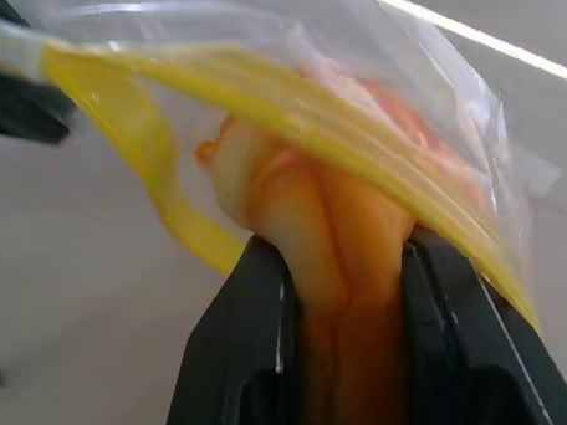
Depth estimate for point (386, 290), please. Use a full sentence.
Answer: Point (386, 290) appears at a camera distance of 6.6 centimeters.
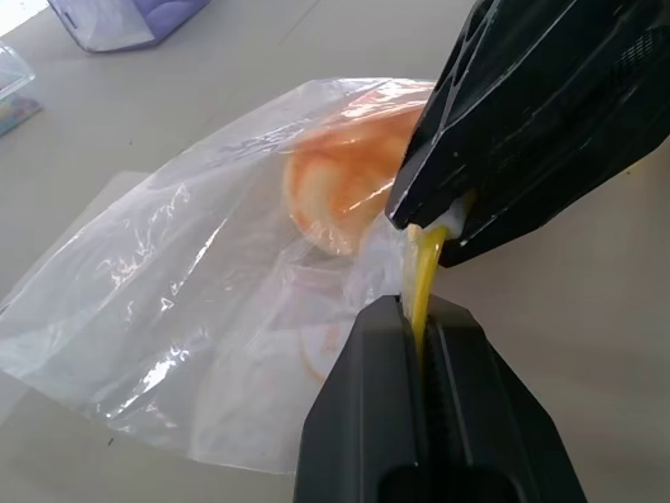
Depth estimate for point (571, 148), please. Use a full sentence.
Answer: Point (571, 148) appears at a camera distance of 7.9 centimeters.
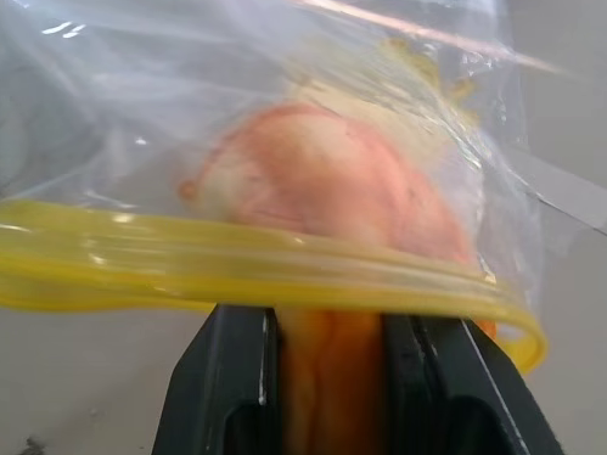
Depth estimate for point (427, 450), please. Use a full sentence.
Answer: Point (427, 450) appears at a camera distance of 6.1 centimeters.
